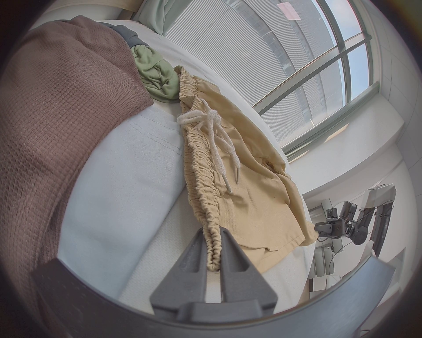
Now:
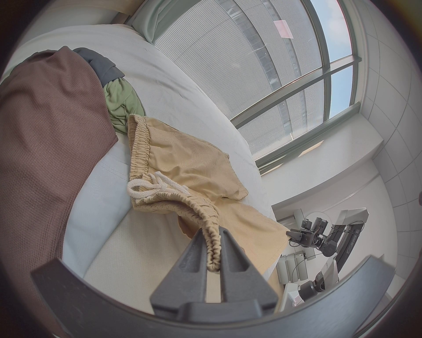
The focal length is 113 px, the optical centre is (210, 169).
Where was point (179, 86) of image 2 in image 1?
[201, 69]
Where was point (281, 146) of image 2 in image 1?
[306, 132]
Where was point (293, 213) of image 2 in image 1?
[321, 203]
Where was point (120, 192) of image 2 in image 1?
[165, 166]
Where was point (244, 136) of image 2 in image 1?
[267, 123]
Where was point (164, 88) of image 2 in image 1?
[189, 68]
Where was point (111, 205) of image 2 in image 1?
[151, 187]
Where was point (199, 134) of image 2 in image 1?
hidden
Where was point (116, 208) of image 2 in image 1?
[160, 192]
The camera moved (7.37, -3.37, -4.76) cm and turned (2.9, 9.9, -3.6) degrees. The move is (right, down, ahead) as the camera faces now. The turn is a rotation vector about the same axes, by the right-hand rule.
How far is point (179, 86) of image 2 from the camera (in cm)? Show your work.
Same point in image 1: (201, 69)
Lens distortion: too large to triangulate
Depth ≈ 49.8 cm
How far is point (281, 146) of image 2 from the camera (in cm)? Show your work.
Same point in image 1: (306, 132)
Lens distortion: too large to triangulate
Depth ≈ 174.2 cm
